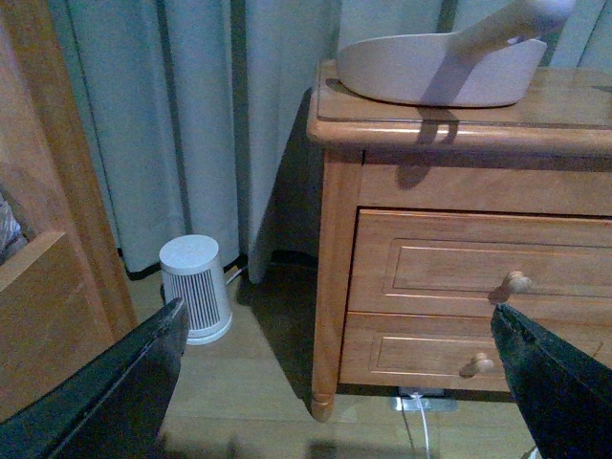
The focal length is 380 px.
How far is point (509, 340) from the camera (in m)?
0.09
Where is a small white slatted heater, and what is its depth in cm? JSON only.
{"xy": [195, 286], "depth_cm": 71.9}
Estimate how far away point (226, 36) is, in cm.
66.8
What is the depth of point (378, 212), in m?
0.40
